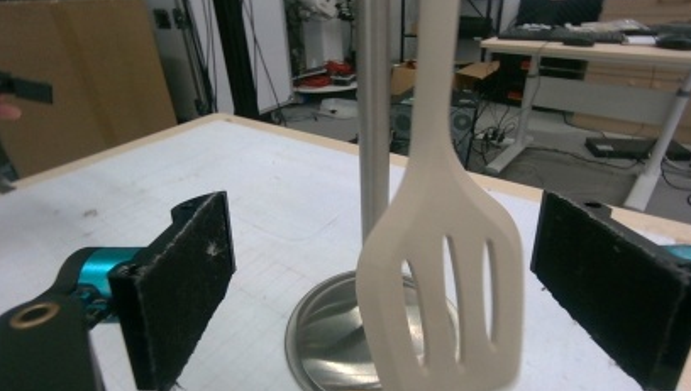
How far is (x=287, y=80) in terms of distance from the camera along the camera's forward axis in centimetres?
265.7

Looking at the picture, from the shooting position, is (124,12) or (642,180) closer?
(642,180)

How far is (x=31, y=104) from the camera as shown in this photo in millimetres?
1590

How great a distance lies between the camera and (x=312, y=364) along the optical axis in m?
0.276

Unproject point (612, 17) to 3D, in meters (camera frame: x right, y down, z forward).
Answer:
(1.490, -0.995, 2.049)

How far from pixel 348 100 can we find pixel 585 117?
1.654m

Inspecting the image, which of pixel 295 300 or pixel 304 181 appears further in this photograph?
pixel 304 181

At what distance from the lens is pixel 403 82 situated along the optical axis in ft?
8.789

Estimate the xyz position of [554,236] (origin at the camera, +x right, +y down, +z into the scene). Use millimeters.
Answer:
(51, 10, 90)

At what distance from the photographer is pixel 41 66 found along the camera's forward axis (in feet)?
5.168

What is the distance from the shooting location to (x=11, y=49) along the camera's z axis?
1.486 metres

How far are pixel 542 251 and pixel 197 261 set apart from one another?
85 mm

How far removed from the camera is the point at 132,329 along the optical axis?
0.063 m

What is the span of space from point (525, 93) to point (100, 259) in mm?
2051

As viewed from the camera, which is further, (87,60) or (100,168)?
(87,60)

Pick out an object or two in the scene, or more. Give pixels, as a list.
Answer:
- cream slotted spatula (446, 273)

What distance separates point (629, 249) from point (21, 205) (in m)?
0.692

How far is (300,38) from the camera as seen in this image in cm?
312.6
